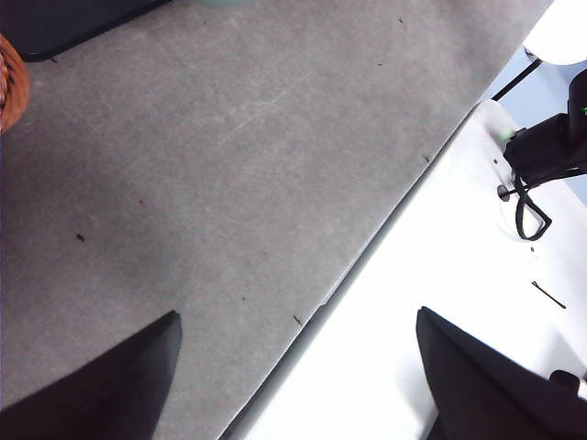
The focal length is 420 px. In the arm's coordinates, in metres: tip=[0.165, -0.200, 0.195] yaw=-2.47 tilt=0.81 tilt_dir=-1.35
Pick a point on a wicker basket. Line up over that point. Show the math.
Wicker basket: at (15, 82)
Going straight down, the gripper lands at: (191, 351)
Gap right in the image: about -0.111 m
Gap up in the image: about 0.123 m
Image right, in the arm's axes = (cos(yaw), sin(yaw)) = (cos(-2.47), sin(-2.47)) = (-0.783, -0.622)
Image up, in the arm's axes = (-sin(yaw), cos(yaw)) = (0.622, -0.783)
Move = gap right * image right + gap up * image up = -0.111 * (-0.783, -0.622) + 0.123 * (0.622, -0.783) = (0.163, -0.027) m
New position = tip + move = (0.165, -0.200) + (0.163, -0.027) = (0.328, -0.227) m
Distance to move = sqrt(0.163^2 + (-0.027)^2) = 0.165 m
Already lined up (within 0.02 m)? 0.165 >= 0.02, so no
